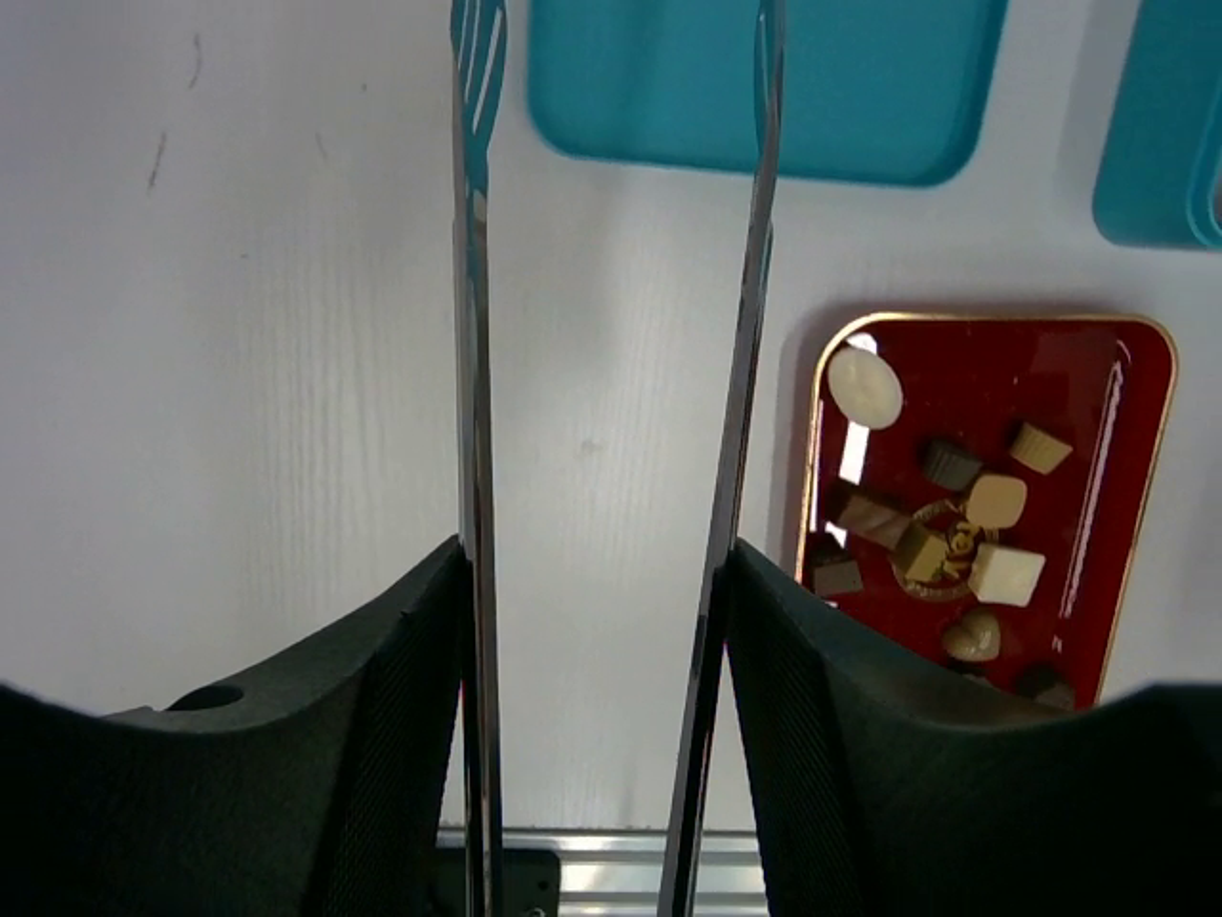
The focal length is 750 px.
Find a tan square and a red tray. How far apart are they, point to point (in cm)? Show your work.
Tan square: at (995, 505), depth ≈ 35.3 cm
Red tray: at (1089, 377), depth ≈ 34.9 cm
Difference in the image plane ≈ 7.4 cm
Depth difference = 35.3 - 34.9 = 0.4 cm
Distance = √(difference in the image plane² + depth difference²) = √(7.4² + 0.4²) = 7.4 cm
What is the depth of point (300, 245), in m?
0.31
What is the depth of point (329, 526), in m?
0.34
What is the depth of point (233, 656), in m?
0.36
